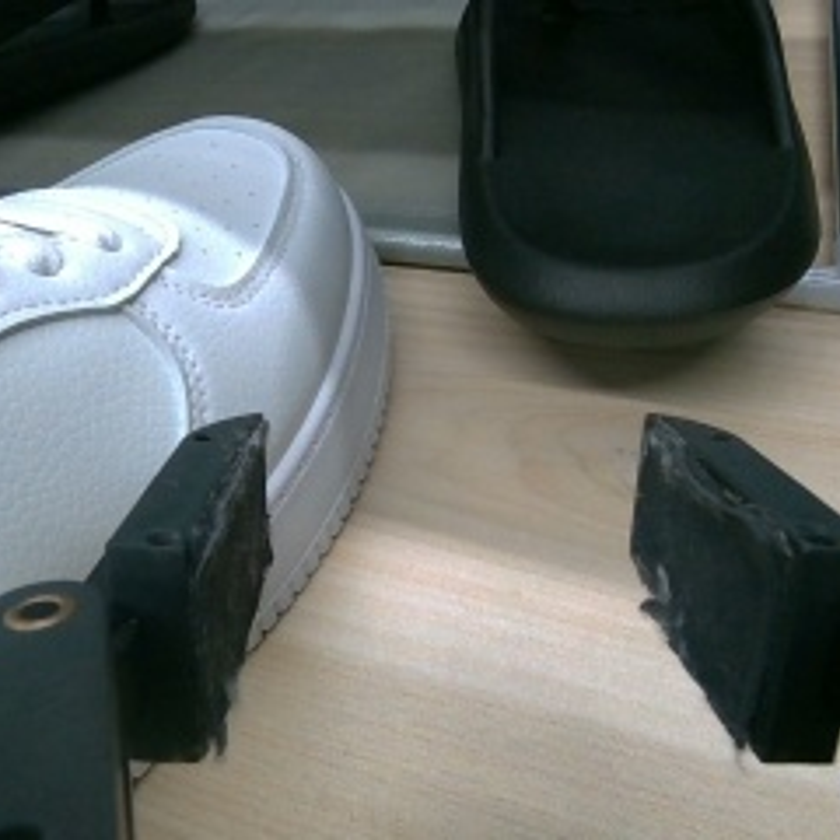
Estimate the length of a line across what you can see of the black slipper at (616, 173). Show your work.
Actual size ≈ 8.8 cm
Edges: (463, 173), (810, 173)
Apparent size = 810 − 463 = 347 px
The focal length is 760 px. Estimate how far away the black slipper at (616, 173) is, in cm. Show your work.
Distance from the camera = focal length × actual size / apparent size = 760 × 8.8 / 347 = 19.3 cm
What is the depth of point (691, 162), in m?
0.206
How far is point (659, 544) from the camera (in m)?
0.095
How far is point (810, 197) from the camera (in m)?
0.184
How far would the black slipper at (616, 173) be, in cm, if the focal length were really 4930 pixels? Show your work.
Distance from the camera = focal length × actual size / apparent size = 4930 × 8.8 / 347 = 125.0 cm
